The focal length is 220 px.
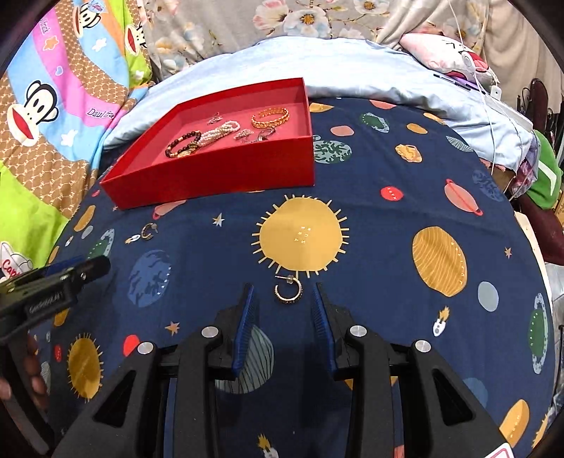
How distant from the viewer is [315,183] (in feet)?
0.618

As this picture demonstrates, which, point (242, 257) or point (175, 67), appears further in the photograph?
point (175, 67)

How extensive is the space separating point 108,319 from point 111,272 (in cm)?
5.1

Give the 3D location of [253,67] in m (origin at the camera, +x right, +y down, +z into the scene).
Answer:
(-0.084, -0.481, 0.479)

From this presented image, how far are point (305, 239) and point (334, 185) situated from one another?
0.062m

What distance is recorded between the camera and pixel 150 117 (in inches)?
13.95

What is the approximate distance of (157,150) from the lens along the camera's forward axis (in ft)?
0.937

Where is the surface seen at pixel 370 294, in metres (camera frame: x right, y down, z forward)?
(0.054, 0.035, 0.125)

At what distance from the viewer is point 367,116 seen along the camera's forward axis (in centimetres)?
26.8

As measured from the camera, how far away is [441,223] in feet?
0.477

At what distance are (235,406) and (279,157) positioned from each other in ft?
0.573

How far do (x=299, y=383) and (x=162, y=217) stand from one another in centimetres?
18.8

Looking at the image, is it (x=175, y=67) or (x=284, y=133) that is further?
(x=175, y=67)

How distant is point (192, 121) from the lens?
350 millimetres

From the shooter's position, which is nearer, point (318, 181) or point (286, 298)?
point (286, 298)

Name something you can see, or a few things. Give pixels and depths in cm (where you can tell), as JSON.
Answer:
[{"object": "red tray", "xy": [218, 179], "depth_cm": 18.2}, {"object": "pink plush", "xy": [447, 49]}]

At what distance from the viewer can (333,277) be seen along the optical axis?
0.447 ft

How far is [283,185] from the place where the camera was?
0.610ft
